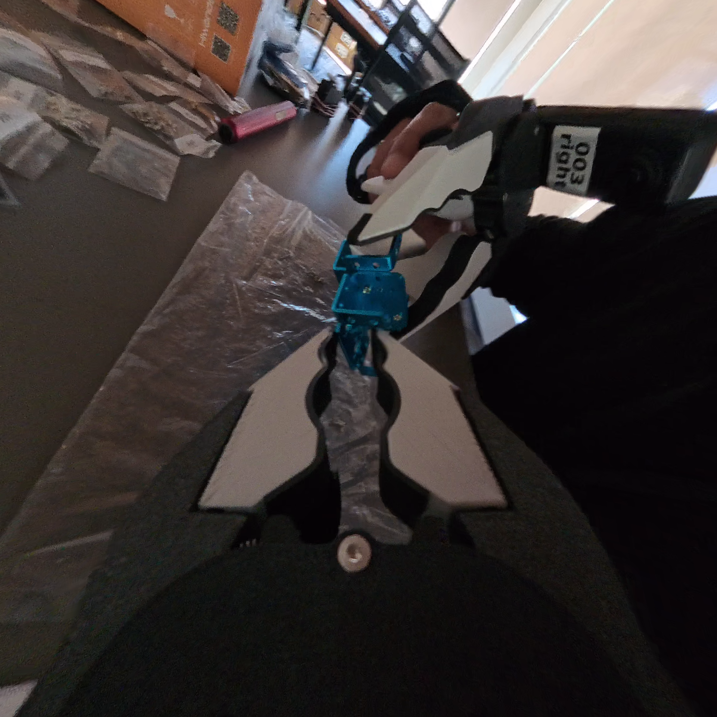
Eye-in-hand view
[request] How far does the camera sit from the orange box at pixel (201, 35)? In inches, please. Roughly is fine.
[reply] Around 12 in.
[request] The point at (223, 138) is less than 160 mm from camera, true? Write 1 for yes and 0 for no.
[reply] 0
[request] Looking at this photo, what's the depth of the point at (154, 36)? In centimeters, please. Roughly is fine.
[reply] Around 29 cm.
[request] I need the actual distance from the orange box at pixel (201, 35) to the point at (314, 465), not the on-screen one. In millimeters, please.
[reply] Around 431 mm.
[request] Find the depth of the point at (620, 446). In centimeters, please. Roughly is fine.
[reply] Around 23 cm.
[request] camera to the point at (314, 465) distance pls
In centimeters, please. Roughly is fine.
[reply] Around 7 cm.
